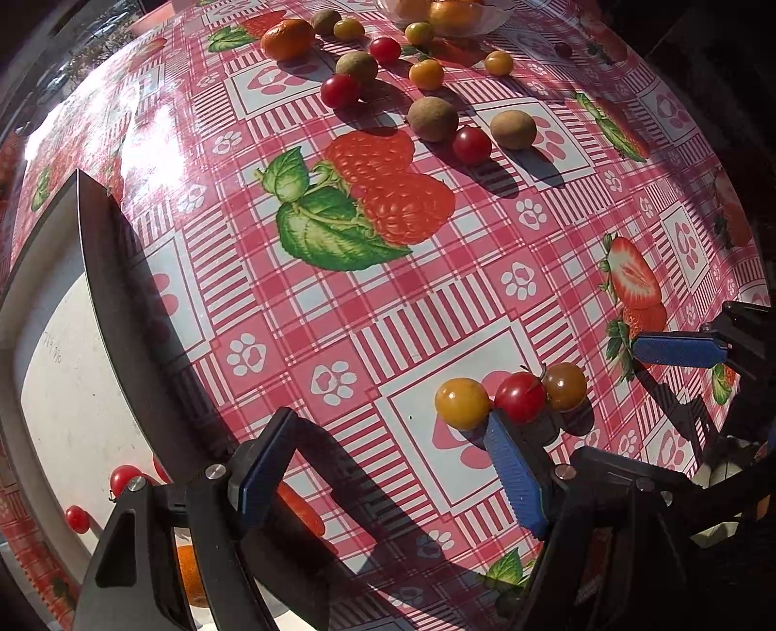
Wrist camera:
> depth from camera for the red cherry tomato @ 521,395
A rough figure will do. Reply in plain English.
That's 0.11 m.
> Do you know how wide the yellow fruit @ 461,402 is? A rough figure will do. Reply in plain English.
It measures about 0.02 m.
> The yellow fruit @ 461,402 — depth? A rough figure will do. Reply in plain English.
About 0.11 m from the camera.
